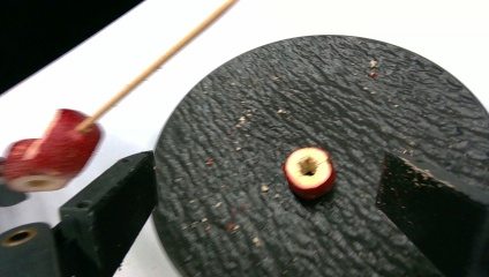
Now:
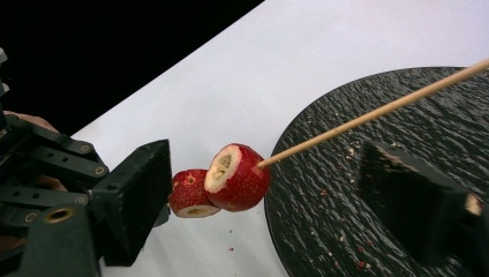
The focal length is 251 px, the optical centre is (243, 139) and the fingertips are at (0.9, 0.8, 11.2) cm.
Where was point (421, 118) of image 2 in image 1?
[307, 85]
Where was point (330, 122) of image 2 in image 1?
[225, 92]
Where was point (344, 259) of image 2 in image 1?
[215, 223]
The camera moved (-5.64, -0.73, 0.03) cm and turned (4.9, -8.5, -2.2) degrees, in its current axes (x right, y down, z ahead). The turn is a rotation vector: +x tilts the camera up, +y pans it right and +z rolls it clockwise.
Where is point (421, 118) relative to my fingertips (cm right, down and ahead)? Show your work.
Same point in image 1: (307, 85)
Lens distortion: small
Corrected for the turn = (307, 85) rotated by (-4.9, 8.5, 2.2) degrees = (349, 108)
Shift in x = 349 − 421 = -72 px
Pixels from centre = 349 − 243 = 106 px
Depth = (focal length × move right − pixels from centre × move ahead) / shift = (251 × (-5.64) − 106 × 0.03) / (-72) = (-1415.64 − 3.18) / (-72) = -1418.82 / (-72) = 19.7 cm
Right of the camera = (x − centre x) × depth / focal length = (421 − 243) × 19.7 / 251 = 14.0 cm
Down from the camera = (y − centre y) × depth / focal length = (118 − 139) × 19.7 / 251 = -1.6 cm
From the fingertips = (right, down, depth) − fingertips = (14.0, -1.6, 19.7) − (0.9, 0.8, 11.2) = (13.1, -2.4, 8.5) cm
Between the fingers? no
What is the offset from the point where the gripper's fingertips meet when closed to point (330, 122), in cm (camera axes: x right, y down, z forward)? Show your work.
Same point in image 1: (225, 92)
Lens distortion: small
Corrected for the turn = (225, 92) rotated by (-4.9, 8.5, 2.2) degrees = (264, 114)
Shift in x = 264 − 330 = -66 px
Pixels from centre = 264 − 243 = 21 px
Depth = (focal length × move right − pixels from centre × move ahead) / shift = (251 × (-5.64) − 21 × 0.03) / (-66) = (-1415.64 − 0.63) / (-66) = -1416.27 / (-66) = 21.5 cm
Right of the camera = (x − centre x) × depth / focal length = (330 − 243) × 21.5 / 251 = 7.5 cm
Down from the camera = (y − centre y) × depth / focal length = (122 − 139) × 21.5 / 251 = -1.5 cm
From the fingertips = (right, down, depth) − fingertips = (7.5, -1.5, 21.5) − (0.9, 0.8, 11.2) = (6.6, -2.3, 10.3) cm
Between the fingers? no
